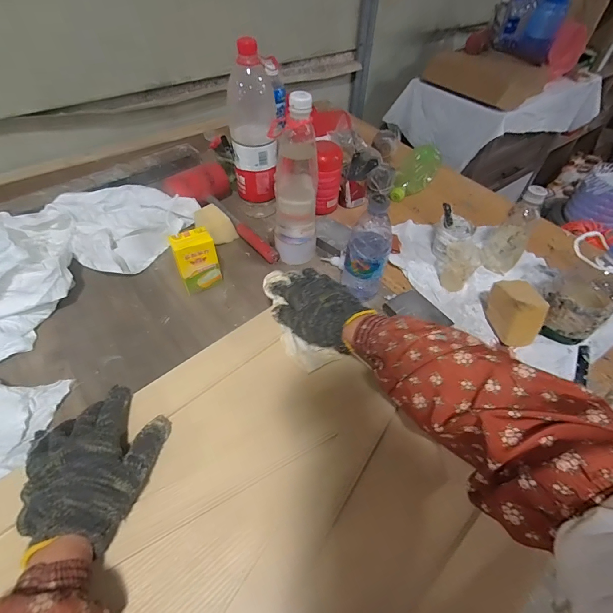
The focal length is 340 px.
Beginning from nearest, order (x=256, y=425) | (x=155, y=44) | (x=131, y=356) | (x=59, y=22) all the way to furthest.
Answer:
(x=256, y=425)
(x=131, y=356)
(x=59, y=22)
(x=155, y=44)

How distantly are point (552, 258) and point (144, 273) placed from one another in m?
0.843

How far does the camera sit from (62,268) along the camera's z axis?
0.553 meters

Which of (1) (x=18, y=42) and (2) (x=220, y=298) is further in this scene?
(1) (x=18, y=42)

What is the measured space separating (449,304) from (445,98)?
38.15 inches

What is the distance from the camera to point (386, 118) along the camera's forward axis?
4.701 feet

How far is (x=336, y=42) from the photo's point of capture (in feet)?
3.782

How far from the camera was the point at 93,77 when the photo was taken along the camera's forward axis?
851 mm

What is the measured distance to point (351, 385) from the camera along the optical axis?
0.412 m

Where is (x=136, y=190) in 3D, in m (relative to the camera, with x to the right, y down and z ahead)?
(-0.350, -0.238, 0.701)

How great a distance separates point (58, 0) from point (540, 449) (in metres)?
1.164

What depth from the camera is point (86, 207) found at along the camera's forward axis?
670 mm

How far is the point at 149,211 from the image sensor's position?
66.7 cm

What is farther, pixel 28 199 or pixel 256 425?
pixel 28 199

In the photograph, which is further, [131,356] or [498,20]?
[498,20]

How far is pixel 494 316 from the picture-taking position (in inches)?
22.40

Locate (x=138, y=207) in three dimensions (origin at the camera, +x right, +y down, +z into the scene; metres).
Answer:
(-0.322, -0.189, 0.653)

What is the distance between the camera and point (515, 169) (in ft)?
4.938

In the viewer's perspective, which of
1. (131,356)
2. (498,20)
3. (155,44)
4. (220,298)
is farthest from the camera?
(498,20)

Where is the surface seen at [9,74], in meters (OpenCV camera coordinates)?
(-0.660, -0.516, 0.757)

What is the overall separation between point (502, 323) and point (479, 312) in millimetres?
60

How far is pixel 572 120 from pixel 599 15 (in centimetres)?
46.2

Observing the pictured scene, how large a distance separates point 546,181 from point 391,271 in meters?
2.246
